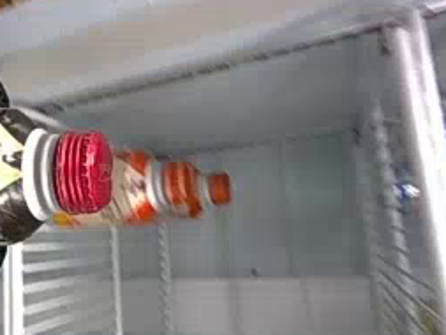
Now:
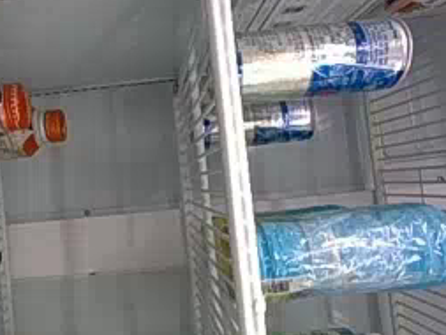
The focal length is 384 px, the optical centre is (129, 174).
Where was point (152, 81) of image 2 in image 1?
[327, 132]
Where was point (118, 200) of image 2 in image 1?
[291, 261]
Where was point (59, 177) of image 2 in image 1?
[224, 233]
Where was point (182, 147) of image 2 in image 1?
[368, 205]
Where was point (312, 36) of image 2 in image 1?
out of view
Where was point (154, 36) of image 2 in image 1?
[328, 91]
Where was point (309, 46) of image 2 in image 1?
out of view
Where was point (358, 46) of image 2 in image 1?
out of view
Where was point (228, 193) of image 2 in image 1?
[439, 299]
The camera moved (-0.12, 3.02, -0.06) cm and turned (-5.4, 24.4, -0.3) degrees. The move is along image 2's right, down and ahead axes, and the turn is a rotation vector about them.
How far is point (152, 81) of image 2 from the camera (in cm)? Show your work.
Same point in image 1: (327, 132)
Lens distortion: small
Without the rotation = (327, 132) rotated by (5.4, -24.4, 0.3) degrees = (150, 102)
Parallax in y = 102 - 81 = 21 px
Pixels from centre = 102 - 174 = -72 px
Depth = (focal length * move down - pixels from centre * move ahead) / parallax = (384 * 3.02 - (-72) * (-0.06)) / 21 = (1159.68 - 4.32) / 21 = 1155.36 / 21 = 55.0 cm
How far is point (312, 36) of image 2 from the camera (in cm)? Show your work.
Same point in image 1: out of view, so can't triangulate
Depth by eye ≈ 26.9 cm
